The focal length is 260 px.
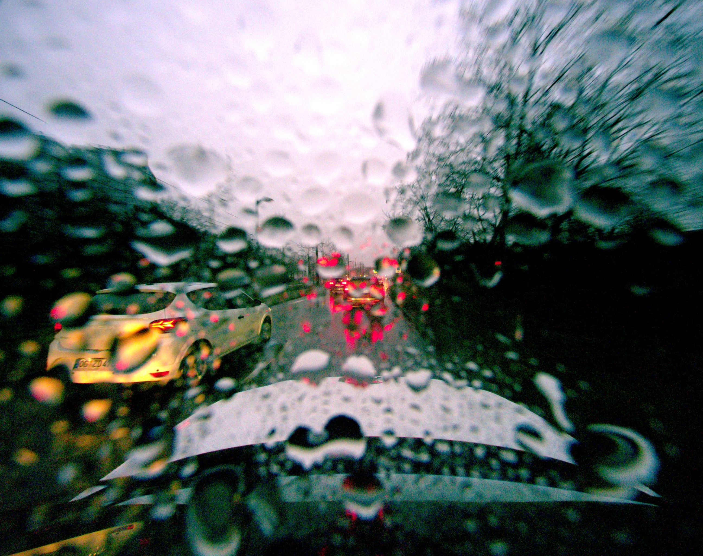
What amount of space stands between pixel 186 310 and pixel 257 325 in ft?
7.60

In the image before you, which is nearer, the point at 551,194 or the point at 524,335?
the point at 524,335

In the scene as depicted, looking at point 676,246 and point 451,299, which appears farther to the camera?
point 451,299

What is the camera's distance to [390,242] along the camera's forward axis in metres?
53.9

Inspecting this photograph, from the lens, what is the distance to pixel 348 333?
35.7ft

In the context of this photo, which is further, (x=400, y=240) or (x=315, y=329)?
(x=400, y=240)

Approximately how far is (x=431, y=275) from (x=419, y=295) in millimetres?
10979

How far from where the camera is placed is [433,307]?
37.5 feet

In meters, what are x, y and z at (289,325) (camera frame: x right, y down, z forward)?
(-2.14, 1.56, 8.40)

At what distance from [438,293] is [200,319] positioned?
15.2m

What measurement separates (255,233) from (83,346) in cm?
4113

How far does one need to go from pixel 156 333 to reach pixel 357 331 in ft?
27.6

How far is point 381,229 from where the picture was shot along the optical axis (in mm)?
23720

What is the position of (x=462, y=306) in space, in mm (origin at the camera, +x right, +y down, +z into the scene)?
(4058, 1132, 10066)

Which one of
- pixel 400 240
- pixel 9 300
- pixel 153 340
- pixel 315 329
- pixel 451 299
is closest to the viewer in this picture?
pixel 153 340

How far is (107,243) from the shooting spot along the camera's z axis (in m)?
29.1

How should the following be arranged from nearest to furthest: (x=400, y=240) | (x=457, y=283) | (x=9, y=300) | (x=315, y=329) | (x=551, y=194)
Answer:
1. (x=551, y=194)
2. (x=315, y=329)
3. (x=457, y=283)
4. (x=9, y=300)
5. (x=400, y=240)

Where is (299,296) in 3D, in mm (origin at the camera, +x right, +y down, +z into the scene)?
(-4656, 1611, 21567)

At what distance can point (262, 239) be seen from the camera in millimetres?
42147

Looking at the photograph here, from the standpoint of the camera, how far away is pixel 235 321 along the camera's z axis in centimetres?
483

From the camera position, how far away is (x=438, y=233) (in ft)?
77.6

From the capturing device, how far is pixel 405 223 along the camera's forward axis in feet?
65.6

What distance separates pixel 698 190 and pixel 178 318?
11.0 meters
